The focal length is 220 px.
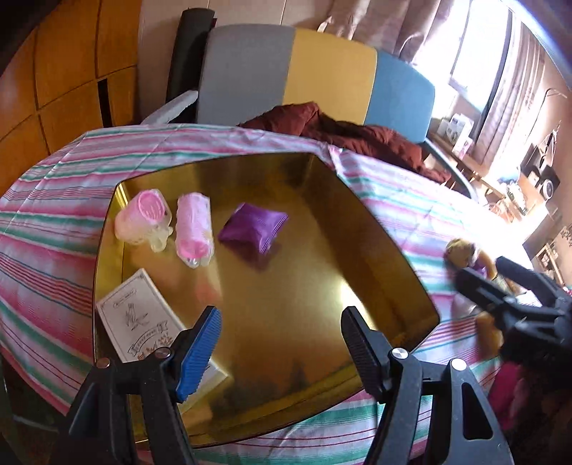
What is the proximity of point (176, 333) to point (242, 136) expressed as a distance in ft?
1.35

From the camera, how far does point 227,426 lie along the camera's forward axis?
0.13m

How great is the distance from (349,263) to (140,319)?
0.22m

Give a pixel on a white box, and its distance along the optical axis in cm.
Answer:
(143, 318), 12.1 cm

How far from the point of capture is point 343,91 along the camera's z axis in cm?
74.8

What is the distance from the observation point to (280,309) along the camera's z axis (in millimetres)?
202

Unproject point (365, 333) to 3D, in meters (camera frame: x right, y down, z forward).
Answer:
(0.038, 0.037, 0.089)

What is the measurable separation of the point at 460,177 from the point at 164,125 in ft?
3.56

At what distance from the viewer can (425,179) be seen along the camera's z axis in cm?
48.0

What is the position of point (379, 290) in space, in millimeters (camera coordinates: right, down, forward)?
(112, 46, 231)

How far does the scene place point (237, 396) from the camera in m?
0.15

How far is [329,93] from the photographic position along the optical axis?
0.76m

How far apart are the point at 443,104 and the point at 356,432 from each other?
5.624 feet

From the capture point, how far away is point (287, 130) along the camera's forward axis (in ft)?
1.69

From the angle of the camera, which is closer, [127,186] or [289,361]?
[289,361]

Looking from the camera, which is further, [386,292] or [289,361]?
[386,292]

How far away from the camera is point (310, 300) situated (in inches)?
8.37

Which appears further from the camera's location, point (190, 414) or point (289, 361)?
point (289, 361)

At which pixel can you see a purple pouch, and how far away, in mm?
(254, 232), 219 mm
